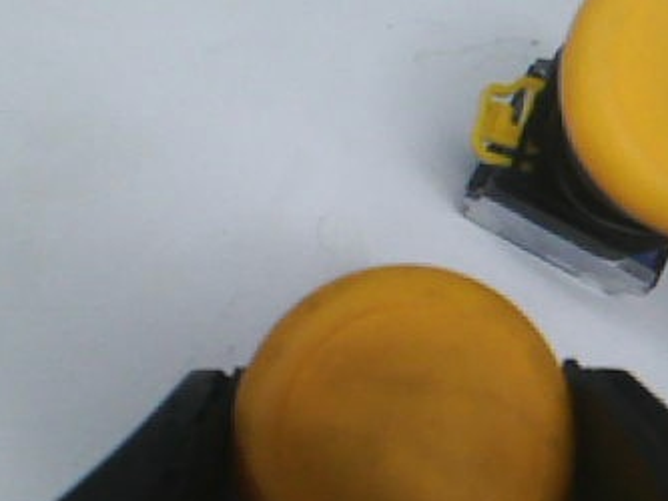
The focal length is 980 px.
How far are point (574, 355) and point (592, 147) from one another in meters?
0.078

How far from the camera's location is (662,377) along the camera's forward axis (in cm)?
18.3

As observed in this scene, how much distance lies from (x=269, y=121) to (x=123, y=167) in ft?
0.093

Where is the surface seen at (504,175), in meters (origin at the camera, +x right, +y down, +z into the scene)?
(0.027, -0.012, 0.154)

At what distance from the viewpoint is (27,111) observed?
18.6cm

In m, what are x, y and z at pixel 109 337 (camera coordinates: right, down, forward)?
(-0.040, 0.016, 0.181)

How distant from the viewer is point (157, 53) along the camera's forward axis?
0.188 meters

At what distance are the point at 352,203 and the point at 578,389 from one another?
78mm

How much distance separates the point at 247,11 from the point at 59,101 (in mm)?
39

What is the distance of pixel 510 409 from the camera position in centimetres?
10.9

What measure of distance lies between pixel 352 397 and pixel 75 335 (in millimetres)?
88

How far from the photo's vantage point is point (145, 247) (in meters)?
0.183

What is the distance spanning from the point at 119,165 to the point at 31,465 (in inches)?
2.18

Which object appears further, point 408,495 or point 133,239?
point 133,239

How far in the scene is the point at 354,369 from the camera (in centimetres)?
10.9

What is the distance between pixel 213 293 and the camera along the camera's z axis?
183 mm

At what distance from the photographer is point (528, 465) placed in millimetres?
107

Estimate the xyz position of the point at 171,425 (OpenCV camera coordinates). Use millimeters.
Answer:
(-17, 18, 107)

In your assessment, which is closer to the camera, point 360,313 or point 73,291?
point 360,313

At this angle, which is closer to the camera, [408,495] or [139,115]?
[408,495]

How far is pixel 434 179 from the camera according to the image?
7.34 inches
